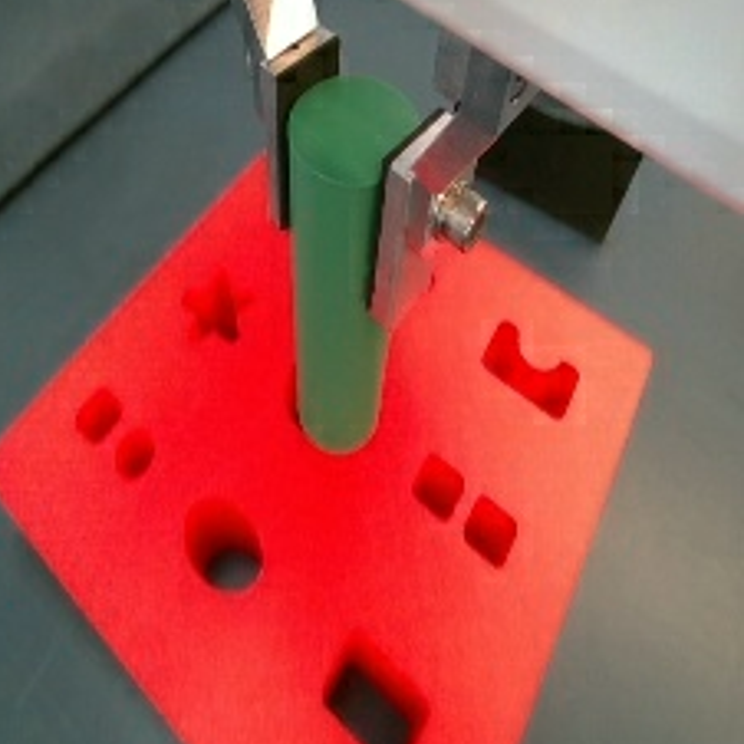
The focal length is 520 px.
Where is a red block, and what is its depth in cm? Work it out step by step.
Position in the image: (436, 567)
Endpoints: (43, 395), (575, 588)
Size in pixels = √((575 − 43)² + (588 − 395)²) = 566 px
Real size ≈ 24.2 cm
Depth = focal length × real size / size in pixels = 520 × 24.2 / 566 = 22.2 cm
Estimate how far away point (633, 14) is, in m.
0.061
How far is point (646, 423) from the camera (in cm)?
28.8
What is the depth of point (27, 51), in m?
0.382
